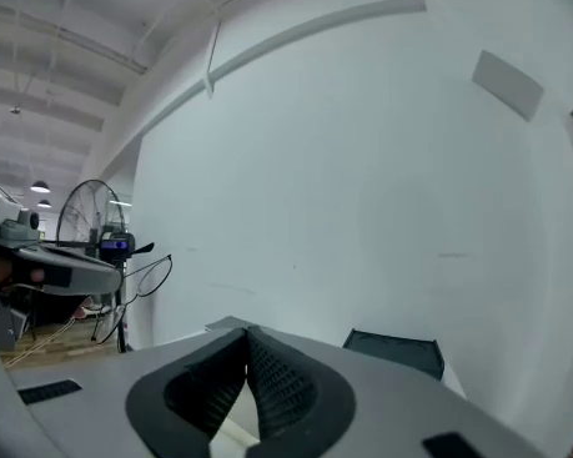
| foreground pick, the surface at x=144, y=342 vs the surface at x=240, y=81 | The surface at x=240, y=81 |
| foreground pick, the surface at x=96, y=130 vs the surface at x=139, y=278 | The surface at x=139, y=278 |
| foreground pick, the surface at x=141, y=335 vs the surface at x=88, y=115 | The surface at x=141, y=335 |
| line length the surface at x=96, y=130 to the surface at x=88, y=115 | 41 cm |
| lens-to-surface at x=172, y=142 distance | 116 cm |
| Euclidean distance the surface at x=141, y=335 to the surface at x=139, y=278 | 48 cm |
